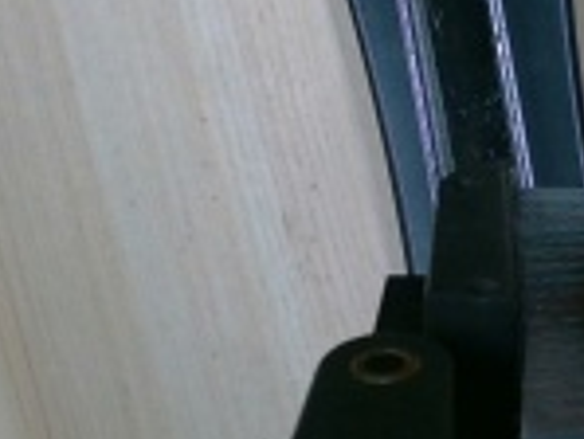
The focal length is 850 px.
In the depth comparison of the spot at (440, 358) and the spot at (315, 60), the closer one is the spot at (440, 358).
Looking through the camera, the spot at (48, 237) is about 20.6 centimeters away.
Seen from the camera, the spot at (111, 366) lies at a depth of 20.3 centimeters.
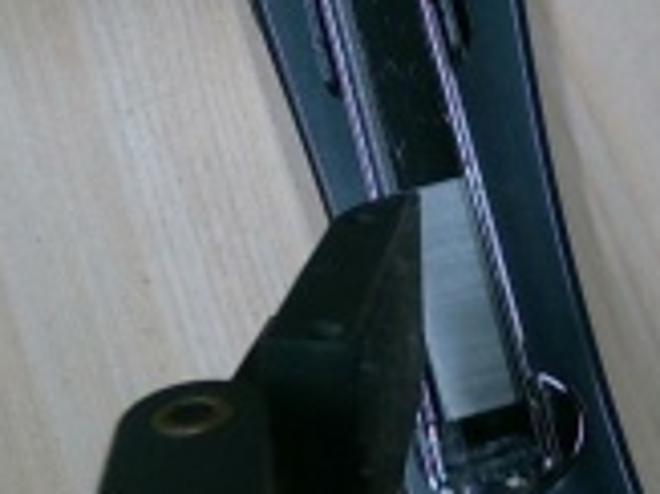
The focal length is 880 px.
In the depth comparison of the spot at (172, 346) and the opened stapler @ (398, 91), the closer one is the opened stapler @ (398, 91).
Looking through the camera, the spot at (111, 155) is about 18.7 centimeters away.
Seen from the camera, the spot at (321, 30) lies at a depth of 13.5 centimeters.
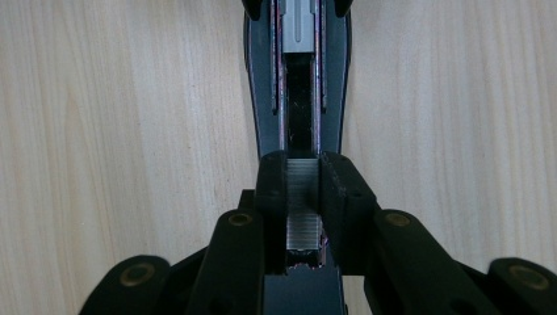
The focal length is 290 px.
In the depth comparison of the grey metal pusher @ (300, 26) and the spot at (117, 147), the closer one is the grey metal pusher @ (300, 26).
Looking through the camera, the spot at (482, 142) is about 14.9 centimeters away.
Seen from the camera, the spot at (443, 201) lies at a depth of 15.3 centimeters.
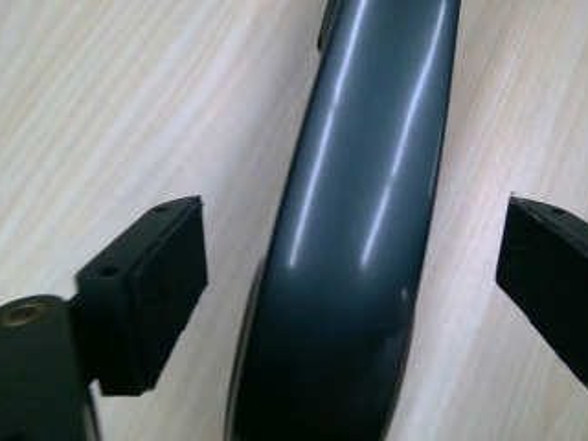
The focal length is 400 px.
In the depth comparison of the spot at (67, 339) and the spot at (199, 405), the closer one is the spot at (67, 339).
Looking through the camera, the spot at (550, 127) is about 18.0 centimeters away.
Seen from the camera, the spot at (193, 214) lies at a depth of 9.8 centimeters.
